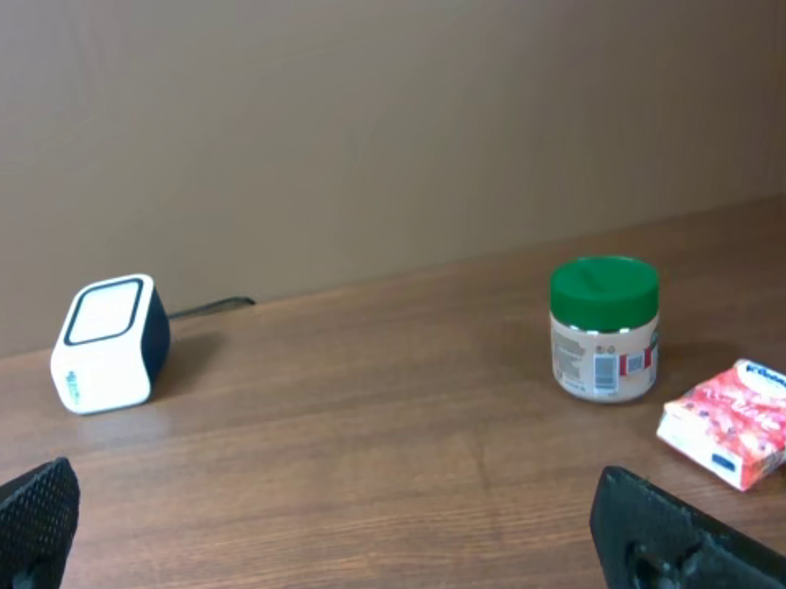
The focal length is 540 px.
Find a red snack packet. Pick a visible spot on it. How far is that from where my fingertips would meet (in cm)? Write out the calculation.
Where the fingertips would meet: at (334, 490), depth: about 9.5 cm
Red snack packet: at (744, 422), depth: about 28.9 cm
Forward = object depth - fingertip depth = 28.9 - 9.5 = 19.4 cm
Right of the fingertips: about 22.4 cm
Down from the fingertips: about 3.5 cm
Distance = sqrt(forward^2 + right^2 + down^2) = sqrt(19.4^2 + 22.4^2 + 3.5^2) = 29.8 cm
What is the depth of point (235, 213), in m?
0.595
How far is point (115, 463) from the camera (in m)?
0.424
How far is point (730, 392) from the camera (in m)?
0.308
